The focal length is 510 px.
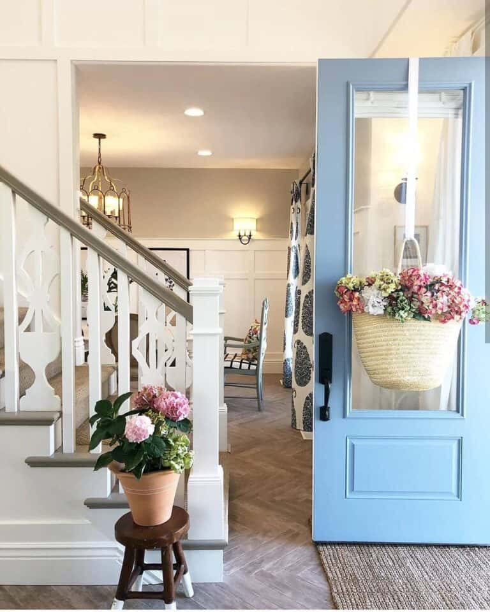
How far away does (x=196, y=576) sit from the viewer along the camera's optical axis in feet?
7.08

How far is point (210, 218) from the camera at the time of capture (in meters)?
6.95

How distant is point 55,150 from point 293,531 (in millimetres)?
2471

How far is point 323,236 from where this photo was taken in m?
2.47

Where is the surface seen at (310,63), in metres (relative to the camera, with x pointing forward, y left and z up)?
(2.94, -0.38, 1.40)

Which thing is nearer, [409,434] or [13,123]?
[409,434]

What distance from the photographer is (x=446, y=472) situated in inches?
96.8

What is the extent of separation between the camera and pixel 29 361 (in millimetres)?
2146

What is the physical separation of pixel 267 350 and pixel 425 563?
15.6ft

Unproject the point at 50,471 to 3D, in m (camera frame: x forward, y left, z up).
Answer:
(2.14, 0.82, -0.70)

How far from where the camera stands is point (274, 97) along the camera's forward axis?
3.70 meters

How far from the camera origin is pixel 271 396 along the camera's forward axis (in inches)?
226

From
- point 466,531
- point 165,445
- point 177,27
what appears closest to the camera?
point 165,445

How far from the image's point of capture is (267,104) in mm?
3902

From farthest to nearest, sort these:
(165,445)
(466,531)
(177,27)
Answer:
(177,27) > (466,531) > (165,445)

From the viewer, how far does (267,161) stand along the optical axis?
6.36 m

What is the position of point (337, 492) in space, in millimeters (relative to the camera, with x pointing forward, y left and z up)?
(2477, -447, -905)

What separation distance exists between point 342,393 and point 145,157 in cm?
459

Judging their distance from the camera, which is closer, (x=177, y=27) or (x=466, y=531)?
(x=466, y=531)

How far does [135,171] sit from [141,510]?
18.8 feet

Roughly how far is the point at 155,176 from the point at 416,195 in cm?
497

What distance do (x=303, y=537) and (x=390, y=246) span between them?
1528 mm

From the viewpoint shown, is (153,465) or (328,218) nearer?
(153,465)
